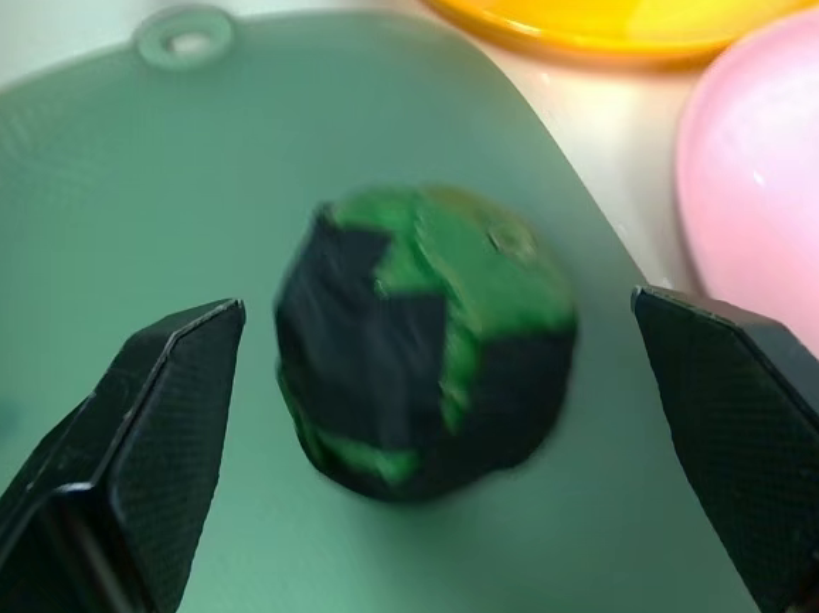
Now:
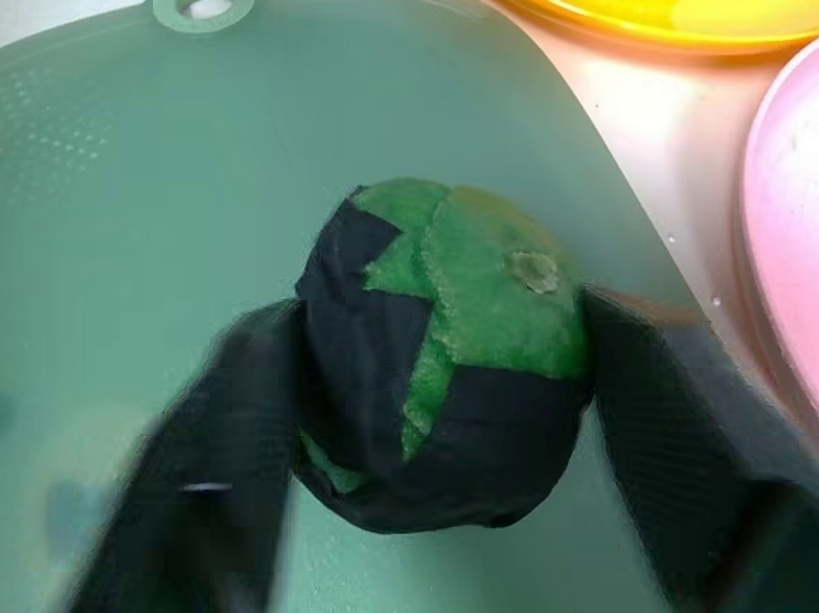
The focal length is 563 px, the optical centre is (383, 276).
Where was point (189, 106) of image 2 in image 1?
[174, 132]
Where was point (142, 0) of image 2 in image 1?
[127, 38]
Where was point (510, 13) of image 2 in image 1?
[468, 35]
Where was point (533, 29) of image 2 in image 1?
[490, 47]
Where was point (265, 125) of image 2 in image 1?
[246, 145]
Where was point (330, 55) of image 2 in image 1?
[304, 80]
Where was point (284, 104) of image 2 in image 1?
[262, 125]
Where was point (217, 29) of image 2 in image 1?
[199, 63]
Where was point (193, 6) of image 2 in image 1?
[176, 43]
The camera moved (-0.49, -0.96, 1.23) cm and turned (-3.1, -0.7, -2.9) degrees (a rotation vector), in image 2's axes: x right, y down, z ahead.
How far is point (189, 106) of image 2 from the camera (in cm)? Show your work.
Same point in image 1: (174, 132)
Lens distortion: small
With the camera's turn undone = (174, 132) rotated by (3.1, 0.7, 2.9) degrees = (187, 89)
Parallax in y = 89 - 106 = -17 px
Pixels from centre = 89 - 276 = -187 px
Depth = (focal length · move down - pixels from centre · move ahead) / parallax = (563 · (-0.96) - (-187) · 1.23) / (-17) = (-540.48 - (-230.01)) / (-17) = -310.47 / (-17) = 18.3 cm
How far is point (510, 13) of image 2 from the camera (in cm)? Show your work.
Same point in image 1: (468, 35)
Lens distortion: small
With the camera's turn undone = (468, 35) rotated by (3.1, 0.7, 2.9) degrees = (490, 2)
Parallax in x = 490 - 510 = -20 px
Pixels from centre = 490 - 383 = 107 px
Depth = (focal length · move right - pixels from centre · move ahead) / parallax = (563 · (-0.49) - 107 · 1.23) / (-20) = (-275.87 - 131.61) / (-20) = -407.48 / (-20) = 20.4 cm
